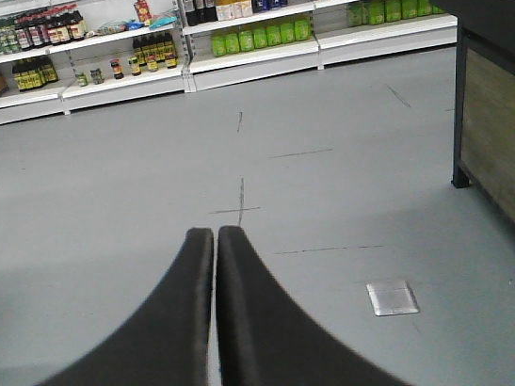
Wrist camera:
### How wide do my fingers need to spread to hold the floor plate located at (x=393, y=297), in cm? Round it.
12 cm

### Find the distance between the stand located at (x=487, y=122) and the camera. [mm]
1370 mm

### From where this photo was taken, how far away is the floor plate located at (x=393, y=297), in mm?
1293 mm

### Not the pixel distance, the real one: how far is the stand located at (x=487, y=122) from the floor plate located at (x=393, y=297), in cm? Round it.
58 cm

